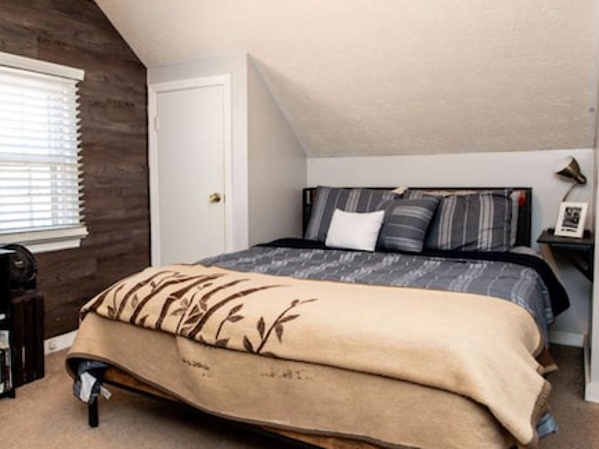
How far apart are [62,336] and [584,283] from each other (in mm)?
3413

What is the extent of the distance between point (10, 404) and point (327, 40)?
2738mm

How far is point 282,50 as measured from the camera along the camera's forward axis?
340 centimetres

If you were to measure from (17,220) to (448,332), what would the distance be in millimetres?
2622

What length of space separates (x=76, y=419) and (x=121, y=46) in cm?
260

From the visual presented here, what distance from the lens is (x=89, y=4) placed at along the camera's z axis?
133 inches

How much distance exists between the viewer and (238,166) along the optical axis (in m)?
3.56

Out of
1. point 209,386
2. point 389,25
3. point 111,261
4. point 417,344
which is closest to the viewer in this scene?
point 417,344

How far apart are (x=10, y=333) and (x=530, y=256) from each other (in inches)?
113

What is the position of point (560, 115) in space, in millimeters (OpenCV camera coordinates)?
(1578, -667, 3292)

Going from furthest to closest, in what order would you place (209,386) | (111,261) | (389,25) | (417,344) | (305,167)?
(305,167) > (111,261) > (389,25) > (209,386) > (417,344)

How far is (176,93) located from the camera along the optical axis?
3.76m

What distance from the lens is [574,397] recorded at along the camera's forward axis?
276cm

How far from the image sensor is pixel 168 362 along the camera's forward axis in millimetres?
2002

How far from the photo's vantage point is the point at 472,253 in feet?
10.1

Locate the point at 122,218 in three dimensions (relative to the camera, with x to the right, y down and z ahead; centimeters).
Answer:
(-132, -4, 371)

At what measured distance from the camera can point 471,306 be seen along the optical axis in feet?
6.08

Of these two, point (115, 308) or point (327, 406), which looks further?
point (115, 308)

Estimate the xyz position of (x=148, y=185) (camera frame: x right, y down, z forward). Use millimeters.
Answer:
(-1176, -302, 3909)

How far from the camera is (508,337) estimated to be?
1.67 metres

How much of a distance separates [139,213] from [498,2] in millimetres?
2724

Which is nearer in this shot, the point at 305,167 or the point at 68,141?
the point at 68,141

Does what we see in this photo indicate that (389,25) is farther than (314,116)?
No
